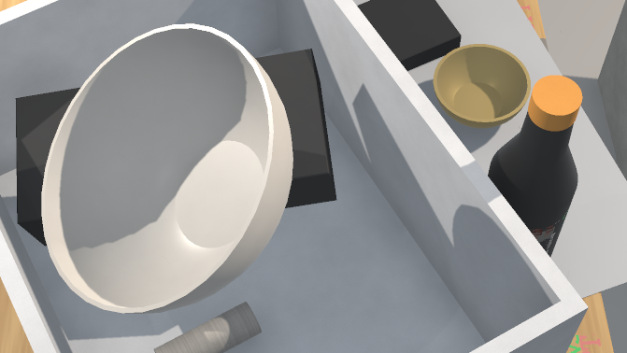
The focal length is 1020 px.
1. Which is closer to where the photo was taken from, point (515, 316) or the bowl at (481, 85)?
Point (515, 316) is nearer the lens.
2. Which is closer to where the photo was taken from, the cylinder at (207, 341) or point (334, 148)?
The cylinder at (207, 341) is nearer the lens.
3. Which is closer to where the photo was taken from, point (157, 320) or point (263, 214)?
Point (263, 214) is nearer the lens.
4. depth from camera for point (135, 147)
Maybe 0.716 m.
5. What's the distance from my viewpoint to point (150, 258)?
Roughly 0.691 m from the viewpoint.
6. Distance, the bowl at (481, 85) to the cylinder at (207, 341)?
The distance is about 0.336 m.
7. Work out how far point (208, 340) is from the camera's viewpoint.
It's roughly 0.755 m from the lens.
